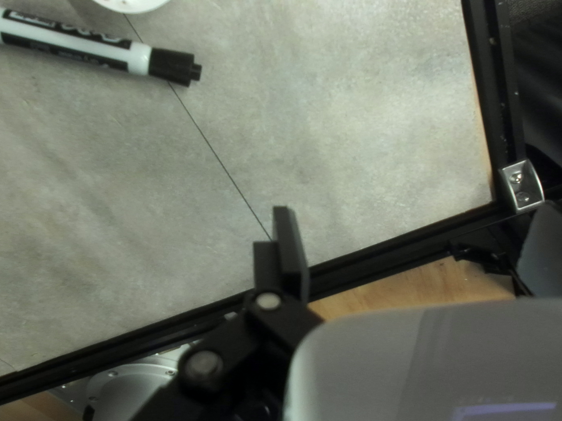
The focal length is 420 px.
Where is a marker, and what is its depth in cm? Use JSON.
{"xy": [68, 38], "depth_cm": 20.7}
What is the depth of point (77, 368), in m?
0.379
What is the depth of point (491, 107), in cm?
26.0
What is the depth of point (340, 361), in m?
0.073
